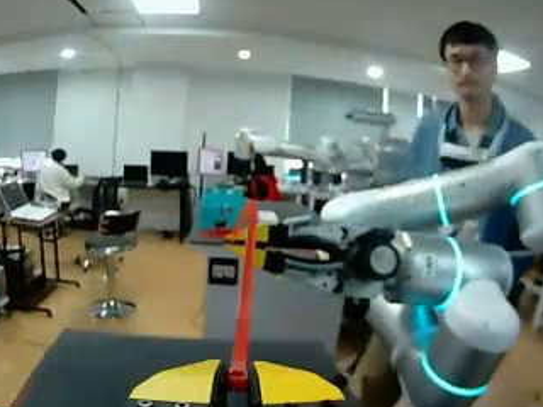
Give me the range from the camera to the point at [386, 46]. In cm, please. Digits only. 380.4
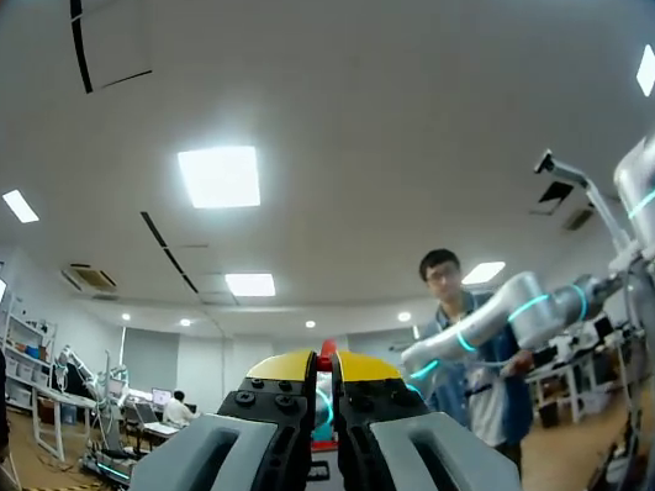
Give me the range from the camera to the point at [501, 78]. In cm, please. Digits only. 122.7
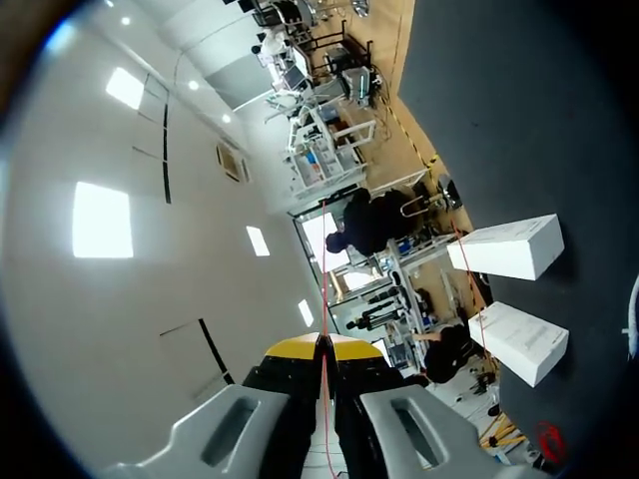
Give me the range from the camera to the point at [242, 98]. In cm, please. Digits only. 459.3
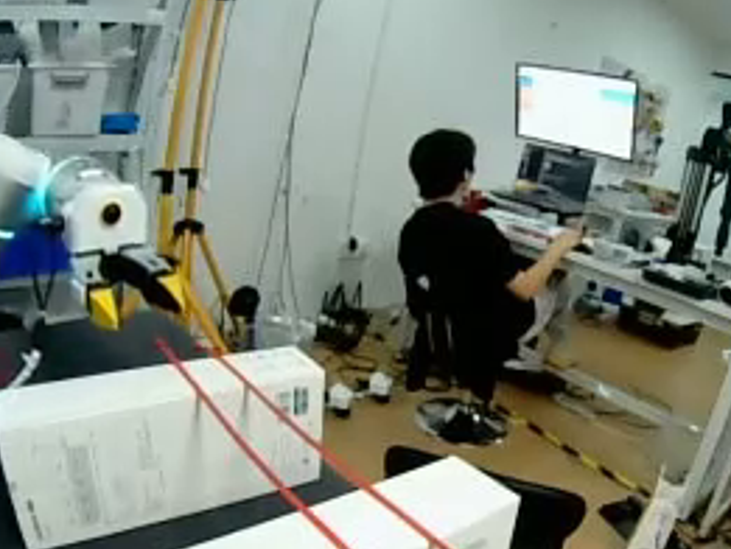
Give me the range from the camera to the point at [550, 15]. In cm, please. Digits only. 354.5
